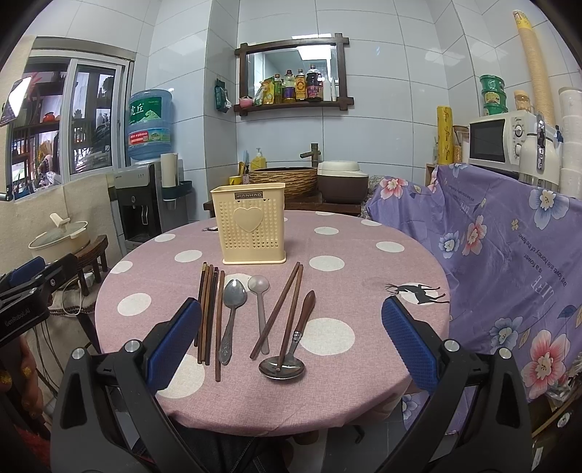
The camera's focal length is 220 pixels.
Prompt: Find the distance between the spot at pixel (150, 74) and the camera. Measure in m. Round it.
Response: About 0.96 m.

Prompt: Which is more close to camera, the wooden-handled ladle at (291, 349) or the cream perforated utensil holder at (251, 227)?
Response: Should be the wooden-handled ladle.

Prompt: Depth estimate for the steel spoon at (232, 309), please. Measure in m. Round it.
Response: 0.31 m from the camera.

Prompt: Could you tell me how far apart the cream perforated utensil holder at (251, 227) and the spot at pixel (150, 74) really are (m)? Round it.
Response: Around 1.44 m.

